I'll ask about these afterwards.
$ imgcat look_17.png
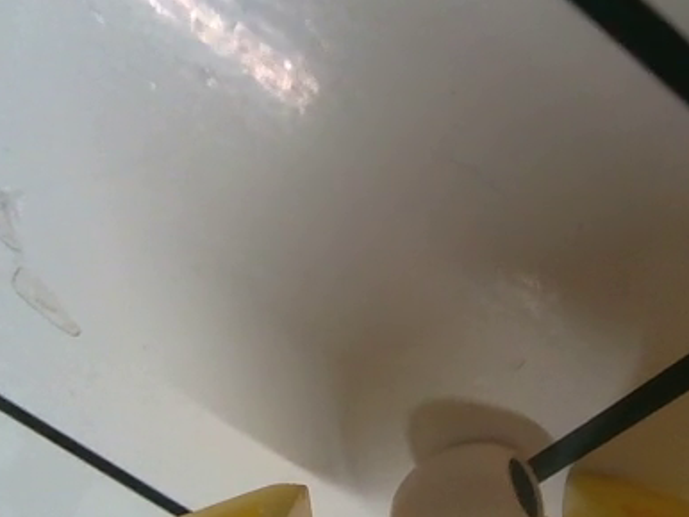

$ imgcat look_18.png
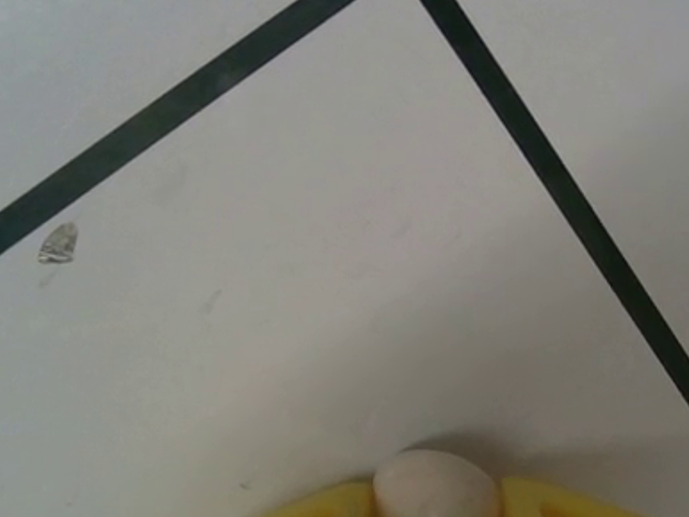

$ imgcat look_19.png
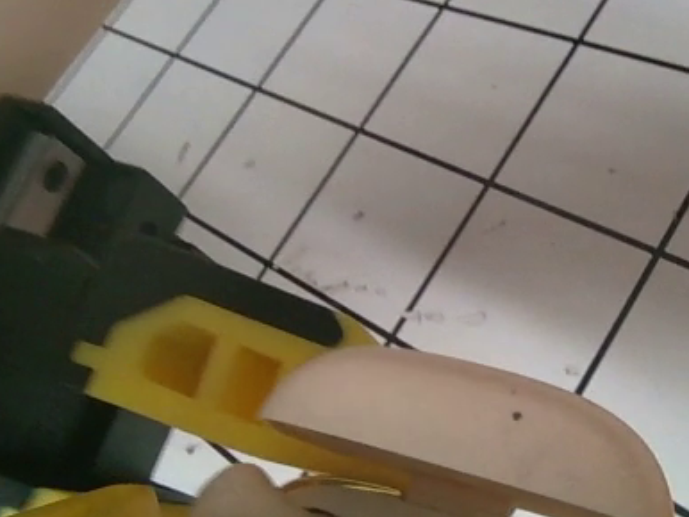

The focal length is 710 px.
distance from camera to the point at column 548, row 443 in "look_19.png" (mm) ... 84
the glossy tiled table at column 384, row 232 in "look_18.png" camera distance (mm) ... 91
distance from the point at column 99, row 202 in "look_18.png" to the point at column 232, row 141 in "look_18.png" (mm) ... 17
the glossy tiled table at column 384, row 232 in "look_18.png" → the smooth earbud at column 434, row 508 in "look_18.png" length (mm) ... 34
